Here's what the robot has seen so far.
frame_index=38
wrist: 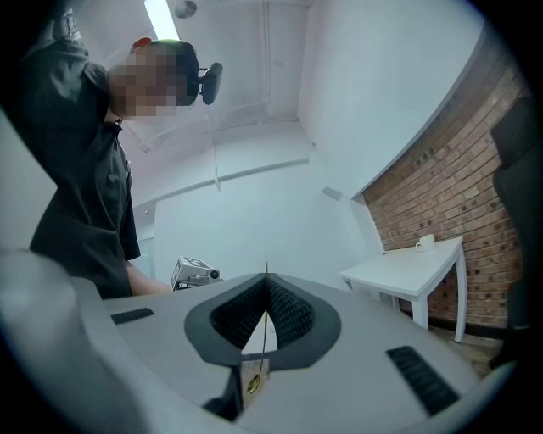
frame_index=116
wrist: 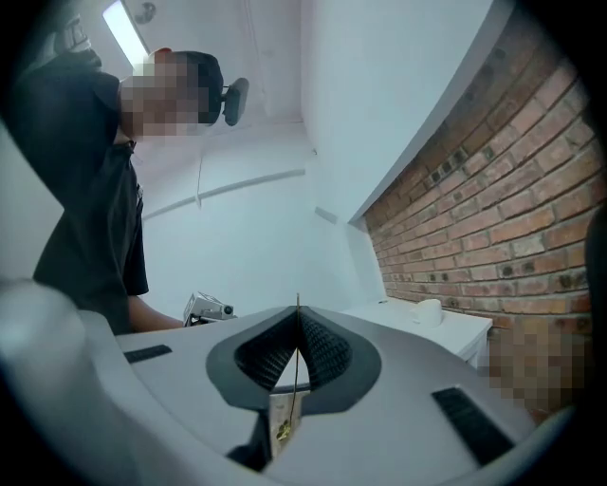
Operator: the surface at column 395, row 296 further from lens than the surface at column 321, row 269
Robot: No.
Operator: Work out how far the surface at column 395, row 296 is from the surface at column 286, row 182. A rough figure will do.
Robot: 1.4 meters.
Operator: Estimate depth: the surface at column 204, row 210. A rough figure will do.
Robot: 1.3 meters.
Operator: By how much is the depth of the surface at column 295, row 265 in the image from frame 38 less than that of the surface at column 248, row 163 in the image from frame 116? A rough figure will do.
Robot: 0.3 meters.
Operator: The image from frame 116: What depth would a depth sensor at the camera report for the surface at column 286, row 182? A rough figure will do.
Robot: 1.4 meters.
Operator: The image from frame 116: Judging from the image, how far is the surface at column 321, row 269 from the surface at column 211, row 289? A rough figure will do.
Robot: 1.0 meters.
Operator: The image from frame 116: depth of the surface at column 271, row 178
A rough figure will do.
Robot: 1.4 meters.
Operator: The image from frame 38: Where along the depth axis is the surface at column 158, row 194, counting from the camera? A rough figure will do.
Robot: 1.5 meters.
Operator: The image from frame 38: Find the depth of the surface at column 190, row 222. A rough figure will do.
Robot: 1.4 meters.
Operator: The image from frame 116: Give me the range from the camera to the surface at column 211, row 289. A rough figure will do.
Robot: 1.1 meters.
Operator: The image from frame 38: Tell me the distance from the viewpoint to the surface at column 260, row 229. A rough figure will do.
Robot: 1.3 meters.
